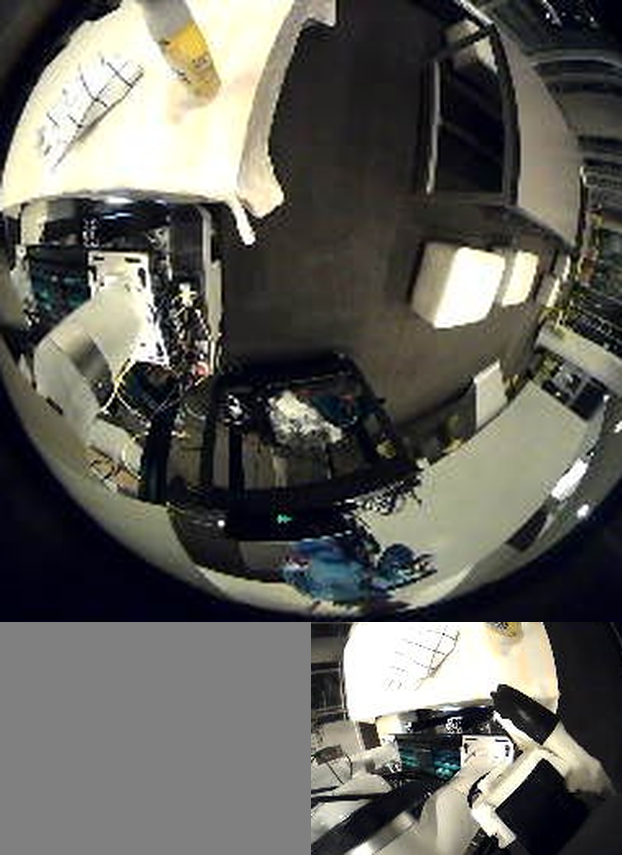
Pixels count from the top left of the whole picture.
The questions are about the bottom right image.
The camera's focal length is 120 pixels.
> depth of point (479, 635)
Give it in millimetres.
309 millimetres
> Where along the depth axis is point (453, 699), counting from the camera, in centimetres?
40.7 centimetres
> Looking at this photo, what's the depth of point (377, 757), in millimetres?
440 millimetres
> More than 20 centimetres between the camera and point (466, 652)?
yes
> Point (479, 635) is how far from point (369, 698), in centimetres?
78.5 centimetres
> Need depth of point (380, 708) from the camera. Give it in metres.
0.614 metres
